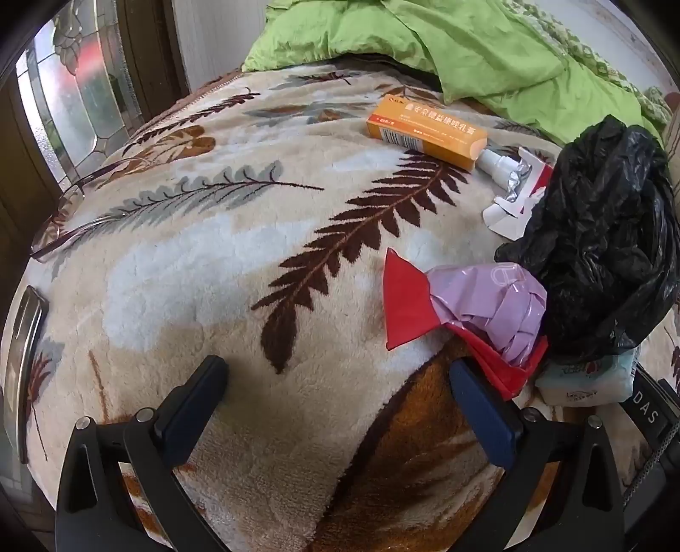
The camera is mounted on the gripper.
What is the distance between the camera and the spot at pixel column 390, row 278, in cm?
Answer: 11.6 cm.
What is the distance between the camera and the spot at pixel column 278, row 482, in cm?
Answer: 7.5 cm.
What is the distance between the camera and the spot at pixel column 374, row 290, in cm?
Answer: 12.7 cm.
What is the distance between the camera and the spot at pixel column 297, row 116, in cm?
Answer: 25.2 cm.
